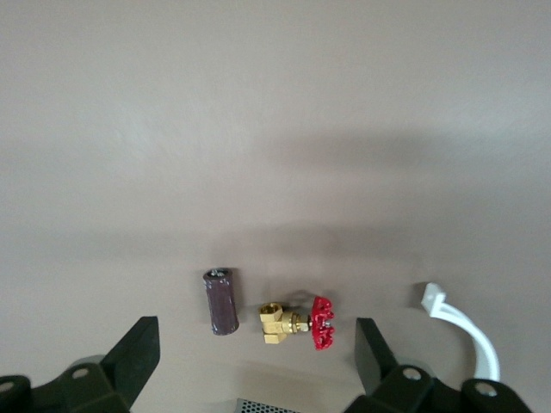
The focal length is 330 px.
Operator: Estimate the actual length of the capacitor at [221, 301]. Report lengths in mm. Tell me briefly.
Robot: At its longest, the capacitor at [221, 301] measures roughly 66 millimeters.
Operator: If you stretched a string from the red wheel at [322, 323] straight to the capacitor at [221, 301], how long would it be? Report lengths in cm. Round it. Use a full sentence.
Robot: The red wheel at [322, 323] and the capacitor at [221, 301] sit about 10 centimeters from each other.
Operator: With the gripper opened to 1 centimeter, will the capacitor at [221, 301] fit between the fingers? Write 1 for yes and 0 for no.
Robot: 0
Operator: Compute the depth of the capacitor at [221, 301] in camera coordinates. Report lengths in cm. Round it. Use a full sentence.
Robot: In this image, the depth of the capacitor at [221, 301] is roughly 33 centimeters.
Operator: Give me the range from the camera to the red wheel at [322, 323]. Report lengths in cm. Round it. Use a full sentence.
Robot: The red wheel at [322, 323] is at a depth of 32 centimeters.
